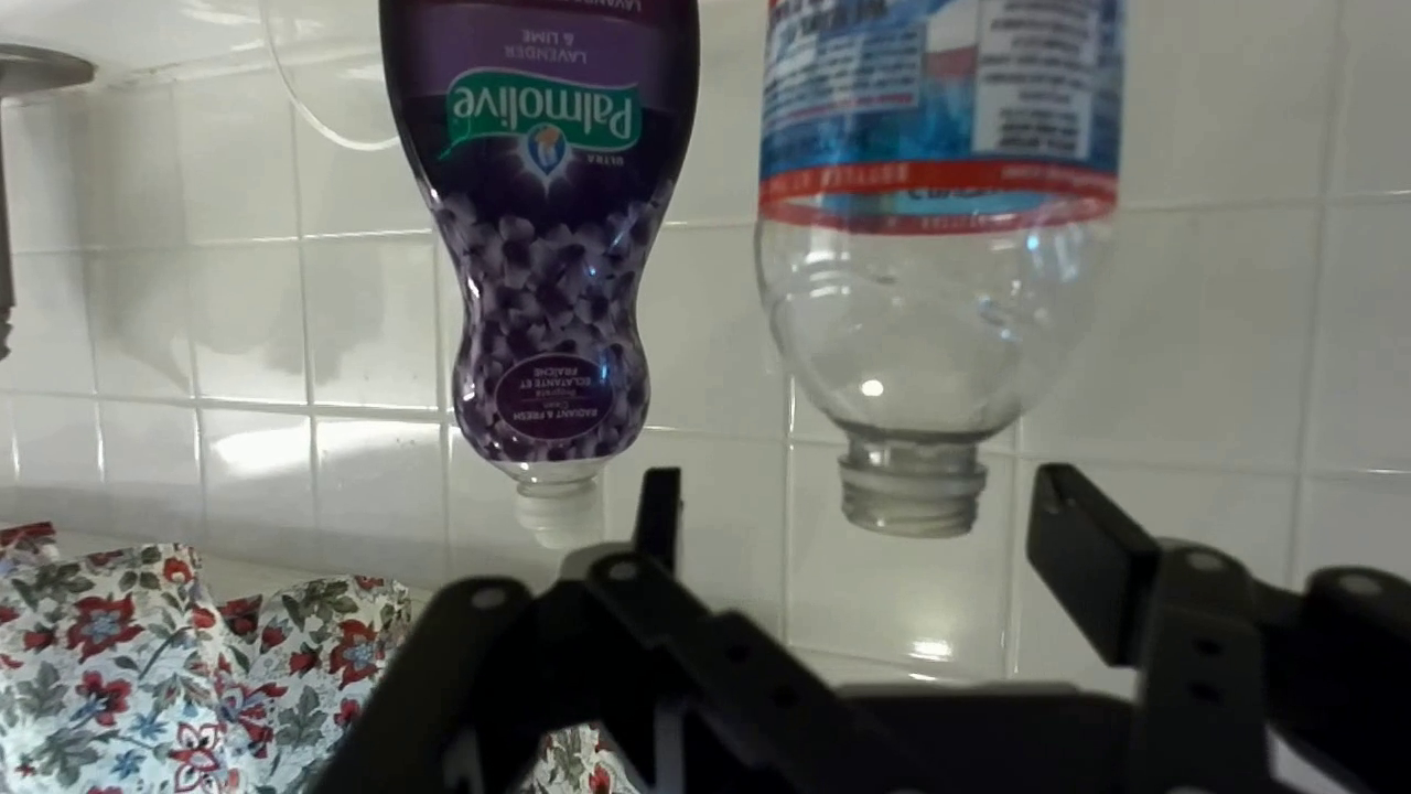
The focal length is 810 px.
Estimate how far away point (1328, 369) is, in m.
0.317
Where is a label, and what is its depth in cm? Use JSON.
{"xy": [556, 389], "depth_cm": 25.8}
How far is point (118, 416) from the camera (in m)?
0.618
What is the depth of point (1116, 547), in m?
0.130
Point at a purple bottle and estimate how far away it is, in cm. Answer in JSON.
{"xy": [541, 86], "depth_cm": 24.5}
